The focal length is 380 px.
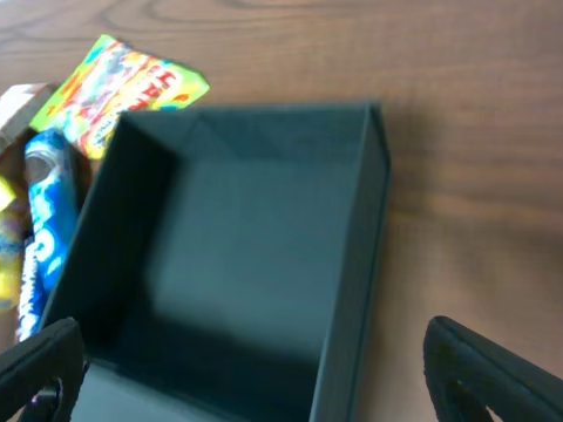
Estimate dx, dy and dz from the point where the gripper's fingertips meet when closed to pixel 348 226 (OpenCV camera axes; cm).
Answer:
(4.3, -2.6, 10.3)

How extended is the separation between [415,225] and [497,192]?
53 mm

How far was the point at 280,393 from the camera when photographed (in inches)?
9.89

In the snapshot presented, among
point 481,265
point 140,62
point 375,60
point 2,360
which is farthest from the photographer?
point 140,62

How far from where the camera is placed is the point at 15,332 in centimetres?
34.9

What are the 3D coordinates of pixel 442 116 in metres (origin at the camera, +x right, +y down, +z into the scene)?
(0.114, -0.067, 0.281)

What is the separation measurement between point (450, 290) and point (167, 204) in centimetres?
23.1

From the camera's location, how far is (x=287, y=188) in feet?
0.990

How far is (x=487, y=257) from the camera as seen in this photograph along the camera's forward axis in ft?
0.791

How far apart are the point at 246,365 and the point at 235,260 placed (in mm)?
76

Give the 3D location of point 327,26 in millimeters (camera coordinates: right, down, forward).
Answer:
(41, -167, 346)

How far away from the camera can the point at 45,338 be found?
7.8 cm

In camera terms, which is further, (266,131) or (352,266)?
(266,131)

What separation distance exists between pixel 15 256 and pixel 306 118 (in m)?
0.311

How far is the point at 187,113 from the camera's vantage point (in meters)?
0.269

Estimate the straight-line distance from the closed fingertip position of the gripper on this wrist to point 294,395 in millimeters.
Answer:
176

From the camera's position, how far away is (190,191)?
33.3 centimetres

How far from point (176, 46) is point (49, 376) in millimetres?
406

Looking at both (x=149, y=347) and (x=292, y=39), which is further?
(x=292, y=39)

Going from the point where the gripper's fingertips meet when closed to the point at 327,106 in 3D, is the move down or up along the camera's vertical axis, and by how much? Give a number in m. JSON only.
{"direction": "up", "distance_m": 0.096}

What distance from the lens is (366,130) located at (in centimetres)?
21.5

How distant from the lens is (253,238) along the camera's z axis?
296 mm

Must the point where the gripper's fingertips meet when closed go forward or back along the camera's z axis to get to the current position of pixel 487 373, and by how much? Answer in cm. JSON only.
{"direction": "back", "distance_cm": 2.2}

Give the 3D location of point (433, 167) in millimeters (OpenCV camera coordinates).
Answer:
(104, -30, 271)

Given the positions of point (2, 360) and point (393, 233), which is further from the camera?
point (393, 233)

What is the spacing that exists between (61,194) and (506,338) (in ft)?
1.215

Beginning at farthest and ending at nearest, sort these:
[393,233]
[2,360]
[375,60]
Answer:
[375,60] > [393,233] > [2,360]
